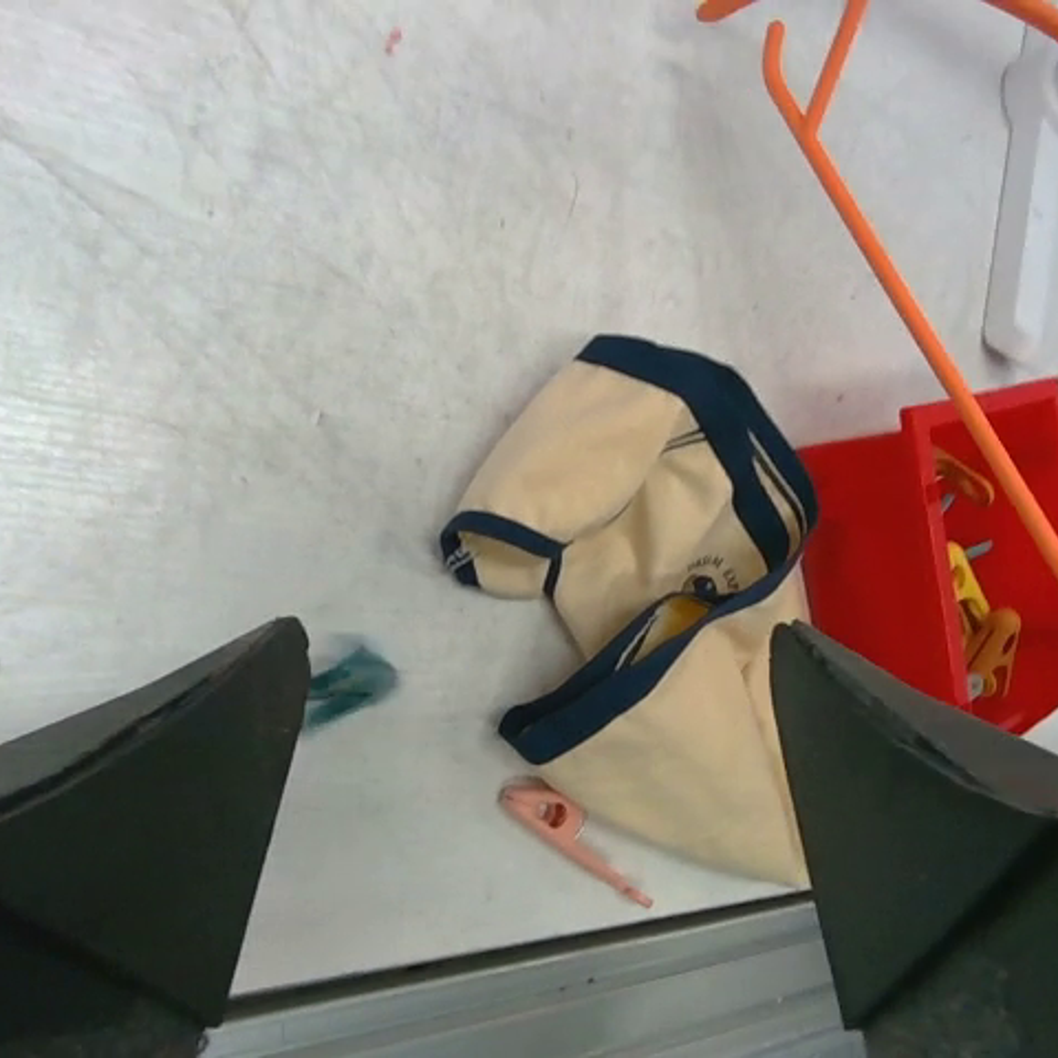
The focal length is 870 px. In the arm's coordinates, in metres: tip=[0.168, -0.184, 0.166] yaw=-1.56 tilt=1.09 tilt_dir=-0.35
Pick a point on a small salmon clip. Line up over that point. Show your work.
Small salmon clip: pixel (547, 814)
Going straight down, the gripper lands at: (289, 626)
Offset right in the picture ≈ 0.097 m
Offset up in the picture ≈ -0.069 m
Picture right, in the arm's axes = (cos(yaw), sin(yaw)) = (cos(-1.56), sin(-1.56)) = (0.011, -1.000)
Picture up, in the arm's axes = (-sin(yaw), cos(yaw)) = (1.000, 0.011)
Move = offset right · picture right + offset up · picture up = 0.097 · (0.011, -1.000) + (-0.069) · (1.000, 0.011) = (-0.068, -0.098) m
New position = tip + move = (0.168, -0.184) + (-0.068, -0.098) = (0.100, -0.282) m
Length of the move = √((-0.068)² + (-0.098)²) = 0.119 m
Already lined up (within 0.02 m)? 0.119 ≥ 0.02, so no
